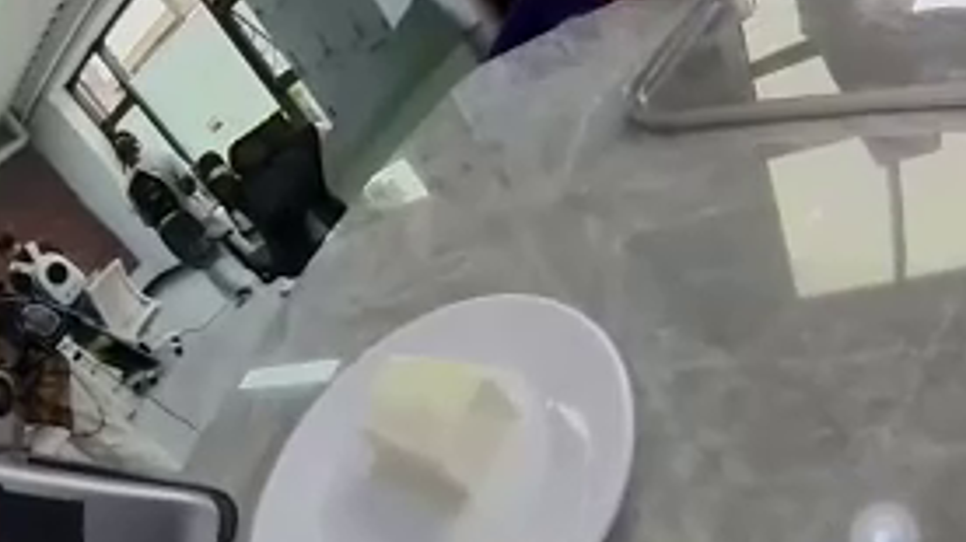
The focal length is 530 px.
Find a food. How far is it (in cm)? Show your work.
Position in the image: (442, 417)
Endpoints: (423, 489), (455, 360)
Apparent size = √((455 − 423)² + (489 − 360)²) = 133 px
Actual size ≈ 4.4 cm
Depth = focal length × actual size ÷ apparent size = 530 × 4.4 ÷ 133 = 17.5 cm
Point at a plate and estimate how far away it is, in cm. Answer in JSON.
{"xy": [330, 522], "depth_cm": 18.0}
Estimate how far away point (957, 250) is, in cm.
13.3
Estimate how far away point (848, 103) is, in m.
0.203
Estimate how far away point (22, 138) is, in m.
4.545
